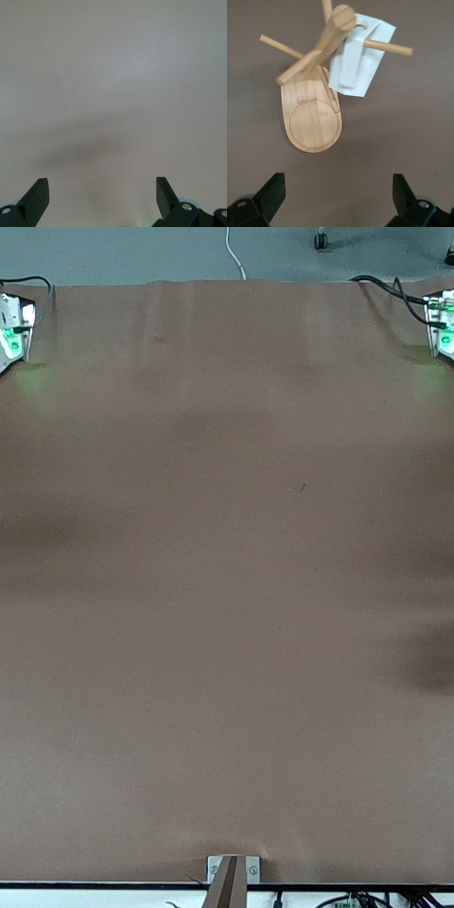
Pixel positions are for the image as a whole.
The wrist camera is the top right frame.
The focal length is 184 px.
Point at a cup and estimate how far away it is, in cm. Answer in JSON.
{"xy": [359, 62], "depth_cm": 22.2}
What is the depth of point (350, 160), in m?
0.491
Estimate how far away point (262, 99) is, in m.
0.416
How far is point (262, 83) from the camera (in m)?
0.416
